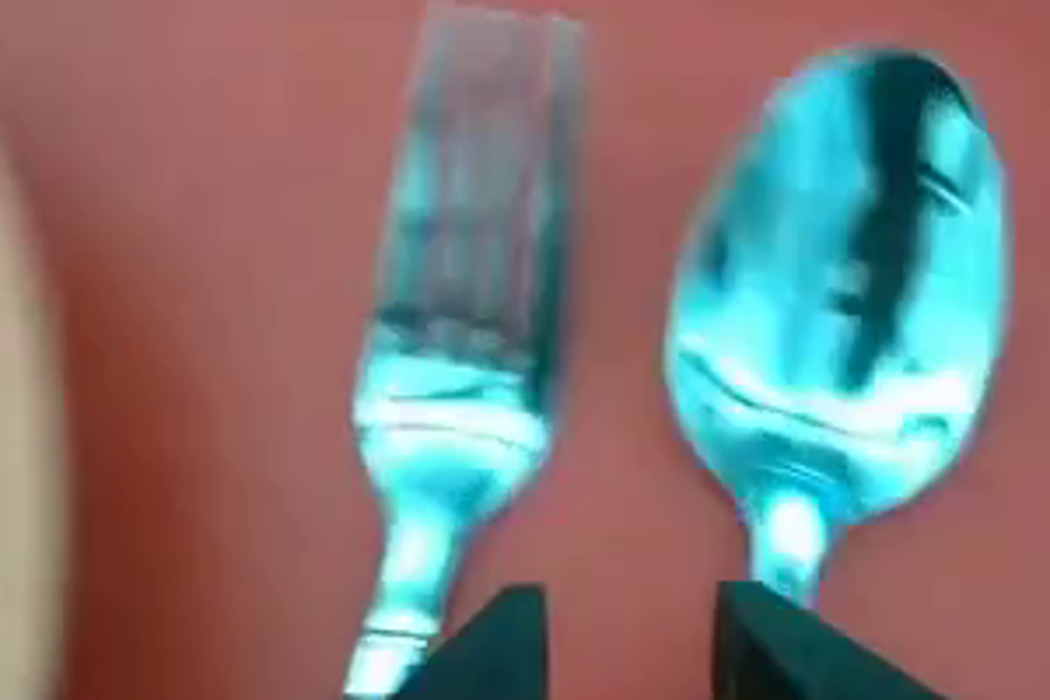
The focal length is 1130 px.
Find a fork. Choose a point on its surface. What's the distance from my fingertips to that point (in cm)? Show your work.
Where the fingertips would meet: pixel (626, 625), depth ≈ 10.9 cm
Fork: pixel (460, 323), depth ≈ 14.8 cm
Ahead = object depth − fingertip depth = 14.8 − 10.9 = 3.9 cm
Right of the fingertips ≈ -1.8 cm
Down from the fingertips ≈ -3.3 cm
Total distance = √(ahead² + right² + down²) = √(3.9² + (-1.8)² + (-3.3)²) = 5.4 cm
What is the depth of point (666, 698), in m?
0.138
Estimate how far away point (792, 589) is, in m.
0.135
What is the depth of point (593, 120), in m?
0.155
